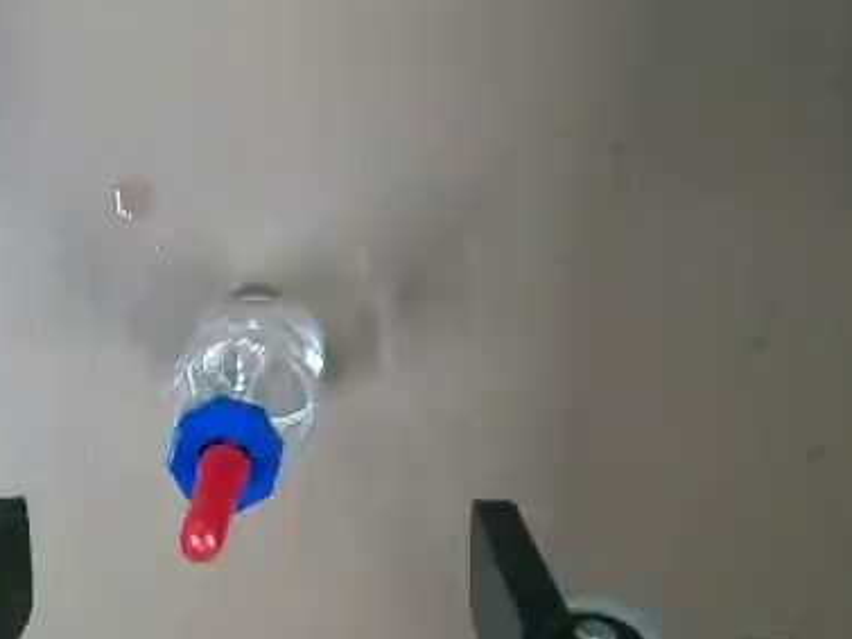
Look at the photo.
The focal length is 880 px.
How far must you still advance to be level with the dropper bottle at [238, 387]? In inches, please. 5.2 in
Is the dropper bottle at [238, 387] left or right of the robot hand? left
